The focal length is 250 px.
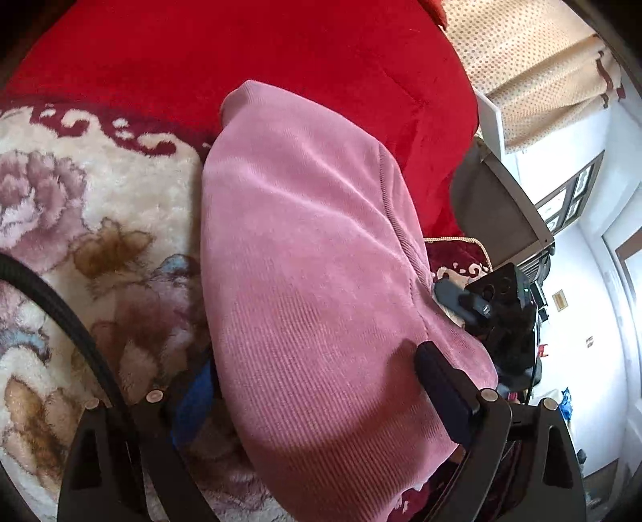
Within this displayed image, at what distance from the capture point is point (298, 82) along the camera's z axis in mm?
275

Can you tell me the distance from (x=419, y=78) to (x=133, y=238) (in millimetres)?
564

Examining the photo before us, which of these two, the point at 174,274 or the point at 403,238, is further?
the point at 403,238

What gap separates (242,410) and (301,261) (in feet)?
0.23

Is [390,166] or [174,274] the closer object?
[174,274]

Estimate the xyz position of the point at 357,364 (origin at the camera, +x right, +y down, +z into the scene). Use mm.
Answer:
(16, 37, 98)

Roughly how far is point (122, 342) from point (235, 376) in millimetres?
67

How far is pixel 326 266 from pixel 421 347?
0.199 ft

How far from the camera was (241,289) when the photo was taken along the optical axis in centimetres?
10.2

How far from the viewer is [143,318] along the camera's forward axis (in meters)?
0.10

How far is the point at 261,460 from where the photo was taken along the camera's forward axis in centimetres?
7.7

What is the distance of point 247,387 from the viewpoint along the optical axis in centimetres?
8.5

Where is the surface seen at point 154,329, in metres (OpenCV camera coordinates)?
(-0.087, 0.028, 0.106)

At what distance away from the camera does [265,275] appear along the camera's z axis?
0.345 feet

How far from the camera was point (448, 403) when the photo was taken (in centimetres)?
7.7

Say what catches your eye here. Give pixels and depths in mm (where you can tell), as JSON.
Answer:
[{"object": "red cover", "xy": [240, 52]}, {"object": "floral plush blanket", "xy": [100, 208]}, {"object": "folded pink corduroy garment", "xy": [304, 256], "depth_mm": 115}, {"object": "grey chair", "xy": [493, 208], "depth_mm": 766}]

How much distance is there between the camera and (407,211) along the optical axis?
0.19m

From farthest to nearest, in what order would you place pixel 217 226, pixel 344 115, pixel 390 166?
pixel 344 115, pixel 390 166, pixel 217 226
